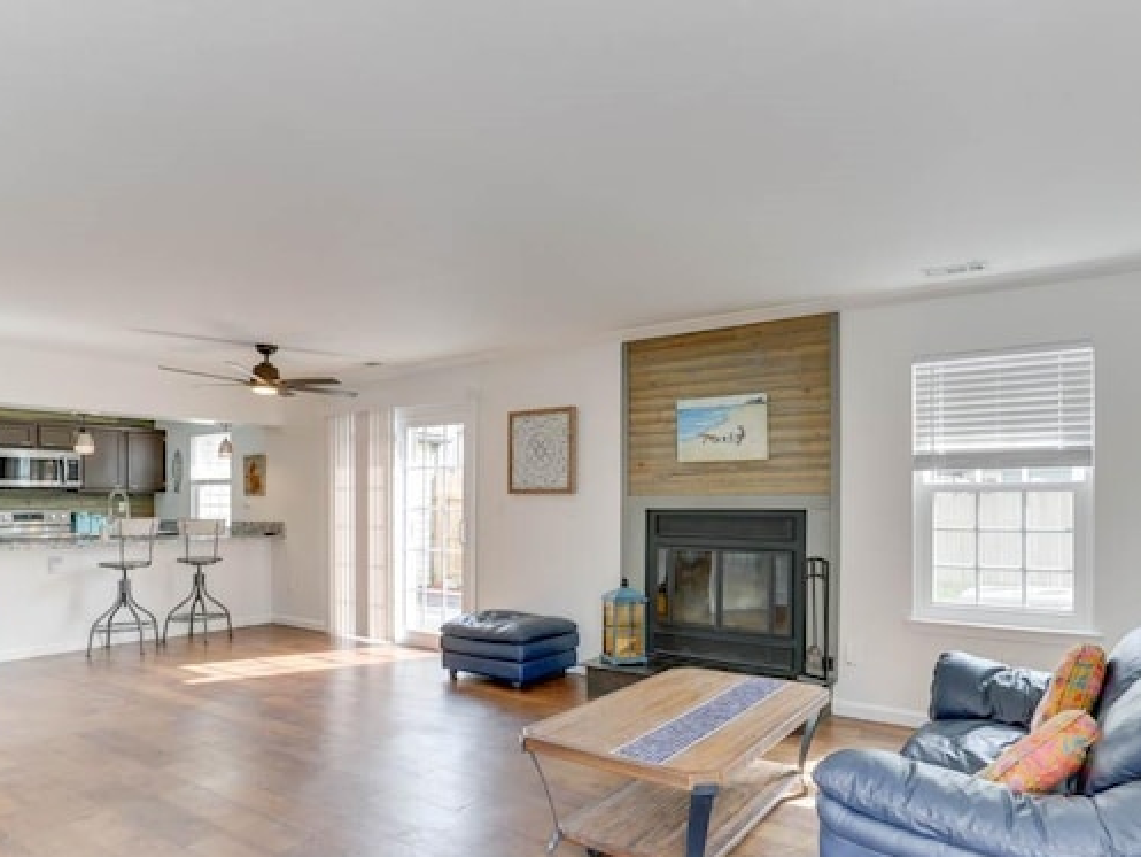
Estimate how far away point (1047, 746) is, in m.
1.876
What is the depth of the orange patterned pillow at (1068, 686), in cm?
254.3
